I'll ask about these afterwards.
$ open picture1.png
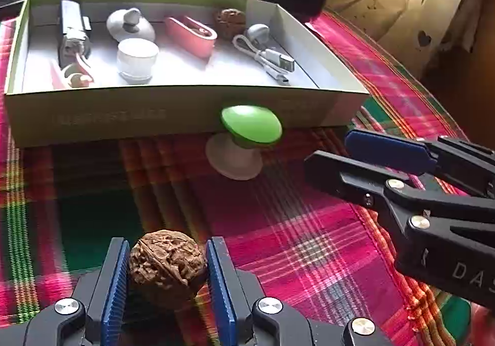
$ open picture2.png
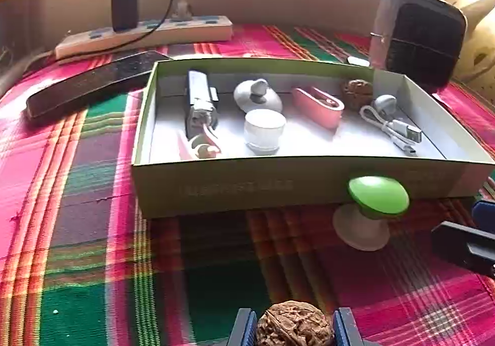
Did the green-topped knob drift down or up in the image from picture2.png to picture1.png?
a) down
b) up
b

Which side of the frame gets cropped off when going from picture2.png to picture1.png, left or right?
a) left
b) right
a

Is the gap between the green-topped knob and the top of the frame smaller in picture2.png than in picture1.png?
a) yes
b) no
b

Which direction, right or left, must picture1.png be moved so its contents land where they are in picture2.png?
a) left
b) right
b

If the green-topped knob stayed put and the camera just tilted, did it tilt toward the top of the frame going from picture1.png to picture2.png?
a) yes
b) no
a

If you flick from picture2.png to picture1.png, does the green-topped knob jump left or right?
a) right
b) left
b

